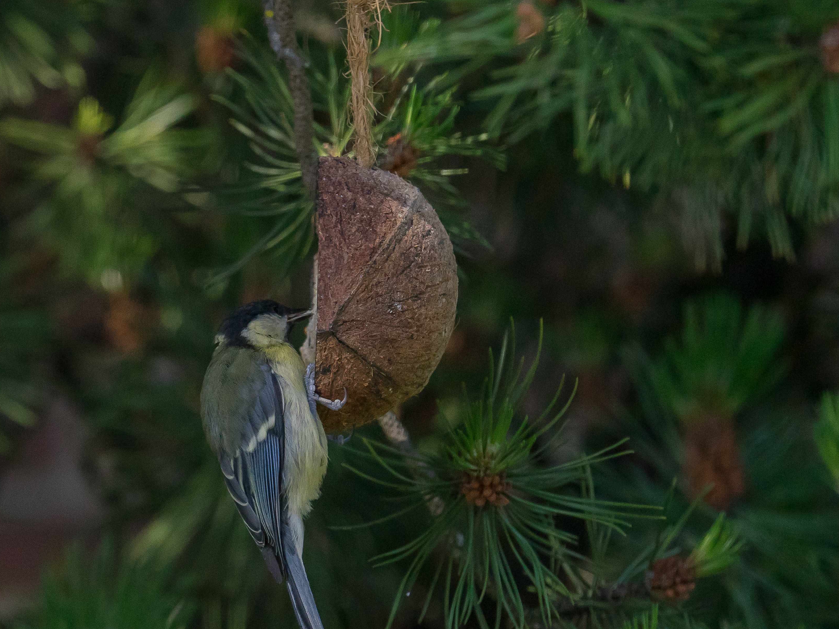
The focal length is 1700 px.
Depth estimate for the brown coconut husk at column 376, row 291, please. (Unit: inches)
26.5 inches
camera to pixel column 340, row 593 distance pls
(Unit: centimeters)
92.7 centimeters
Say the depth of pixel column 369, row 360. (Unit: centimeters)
68.0 centimeters
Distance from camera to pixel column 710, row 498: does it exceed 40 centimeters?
yep
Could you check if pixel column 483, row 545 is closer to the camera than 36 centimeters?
nope
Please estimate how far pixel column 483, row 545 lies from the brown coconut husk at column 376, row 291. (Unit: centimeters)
11.4 centimeters
